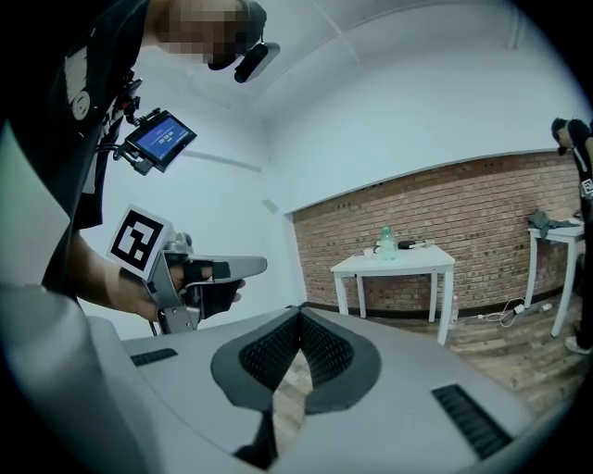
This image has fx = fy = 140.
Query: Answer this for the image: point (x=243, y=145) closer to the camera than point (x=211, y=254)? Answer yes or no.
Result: No
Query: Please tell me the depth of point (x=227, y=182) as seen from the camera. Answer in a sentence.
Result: Measured from the camera, point (x=227, y=182) is 1.48 metres away.
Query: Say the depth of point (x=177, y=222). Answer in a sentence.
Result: Seen from the camera, point (x=177, y=222) lies at a depth of 1.06 metres.
